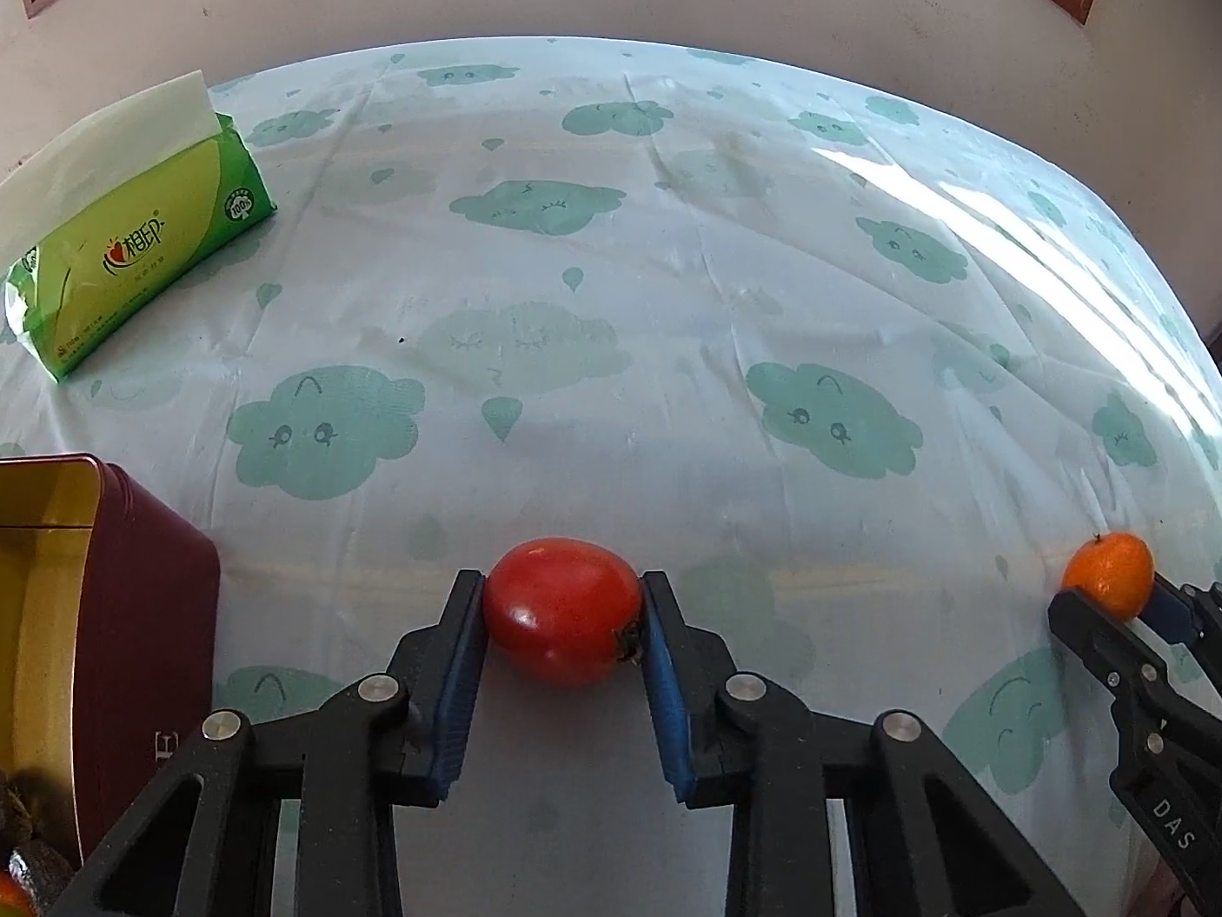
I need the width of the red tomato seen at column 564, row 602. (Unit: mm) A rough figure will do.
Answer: 32 millimeters.
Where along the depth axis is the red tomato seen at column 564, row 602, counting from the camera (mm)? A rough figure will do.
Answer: 100 millimeters.
